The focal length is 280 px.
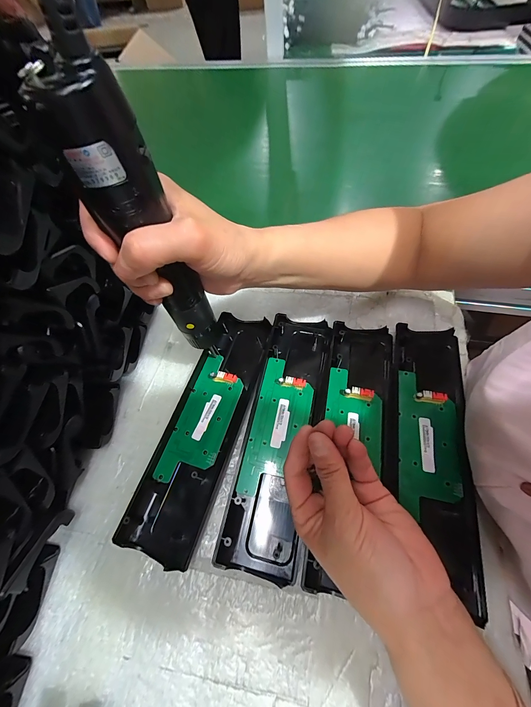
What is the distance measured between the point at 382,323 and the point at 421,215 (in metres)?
0.119

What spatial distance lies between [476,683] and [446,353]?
25.3cm

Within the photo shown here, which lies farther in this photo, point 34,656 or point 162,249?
point 34,656

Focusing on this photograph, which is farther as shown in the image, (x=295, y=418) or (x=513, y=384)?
(x=295, y=418)

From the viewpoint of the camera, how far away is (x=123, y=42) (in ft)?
5.754

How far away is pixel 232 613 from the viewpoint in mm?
222

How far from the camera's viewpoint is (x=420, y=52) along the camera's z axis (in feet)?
2.229

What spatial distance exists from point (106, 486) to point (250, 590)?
0.164m

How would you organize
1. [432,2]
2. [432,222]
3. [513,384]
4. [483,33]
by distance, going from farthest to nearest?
[432,2], [483,33], [432,222], [513,384]

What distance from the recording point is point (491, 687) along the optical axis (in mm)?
141

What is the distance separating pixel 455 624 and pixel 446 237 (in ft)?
0.895

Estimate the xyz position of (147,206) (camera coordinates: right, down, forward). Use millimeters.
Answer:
(-63, -78, 149)

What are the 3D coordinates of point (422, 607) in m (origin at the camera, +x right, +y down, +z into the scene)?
(0.083, 0.135, 0.148)

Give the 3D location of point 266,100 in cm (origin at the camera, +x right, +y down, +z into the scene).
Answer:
(0.3, -72.3, 79.9)

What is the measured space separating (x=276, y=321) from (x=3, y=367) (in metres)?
0.243

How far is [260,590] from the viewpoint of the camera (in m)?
0.229

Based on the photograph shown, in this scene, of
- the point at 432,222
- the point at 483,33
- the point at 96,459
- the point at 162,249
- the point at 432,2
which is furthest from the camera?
the point at 432,2

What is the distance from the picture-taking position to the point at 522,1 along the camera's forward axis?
643 mm

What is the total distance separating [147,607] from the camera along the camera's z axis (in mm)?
230

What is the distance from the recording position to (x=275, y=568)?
0.232m

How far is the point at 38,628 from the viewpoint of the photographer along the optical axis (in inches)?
9.04

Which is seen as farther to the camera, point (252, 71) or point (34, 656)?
point (252, 71)

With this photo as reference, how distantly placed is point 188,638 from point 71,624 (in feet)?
0.327
